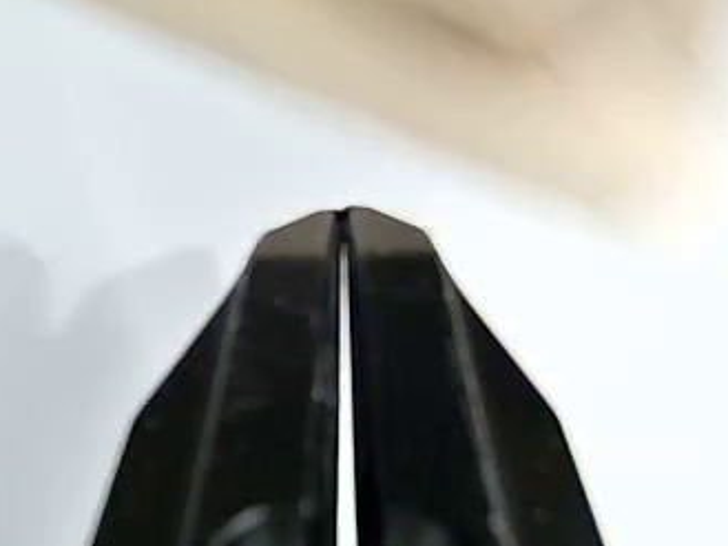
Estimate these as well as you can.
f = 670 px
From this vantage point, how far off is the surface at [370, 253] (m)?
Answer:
around 0.080 metres
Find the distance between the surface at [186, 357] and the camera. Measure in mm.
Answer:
around 68 millimetres
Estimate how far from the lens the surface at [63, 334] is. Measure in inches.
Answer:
around 5.2 inches
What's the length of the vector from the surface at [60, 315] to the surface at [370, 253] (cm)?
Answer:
around 8.4 centimetres
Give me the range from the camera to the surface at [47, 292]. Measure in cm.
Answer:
around 13.6 centimetres
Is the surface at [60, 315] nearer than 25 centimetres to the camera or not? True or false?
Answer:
true
